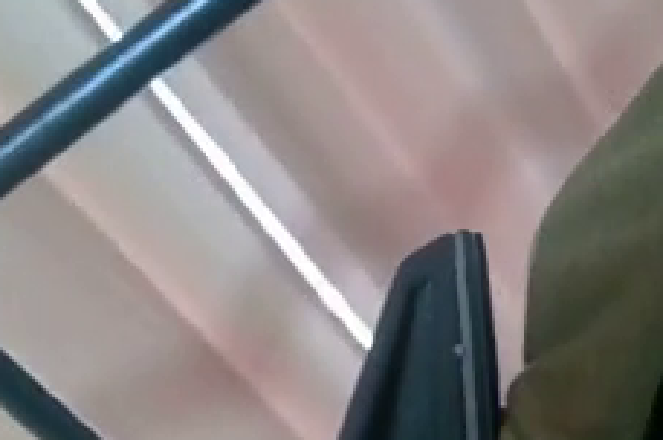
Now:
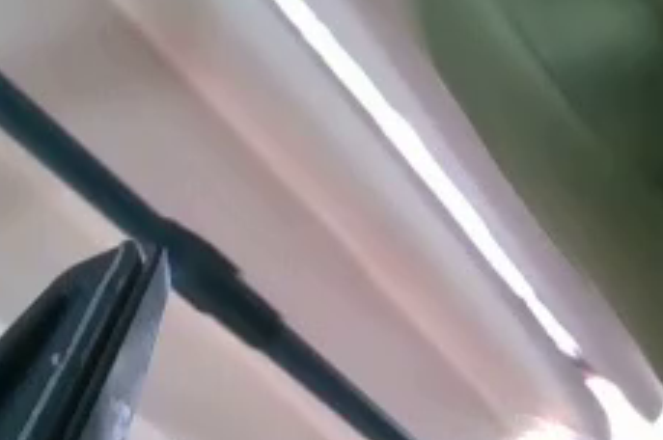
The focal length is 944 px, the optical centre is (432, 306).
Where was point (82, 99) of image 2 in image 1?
[165, 422]
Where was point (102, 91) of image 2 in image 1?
[184, 414]
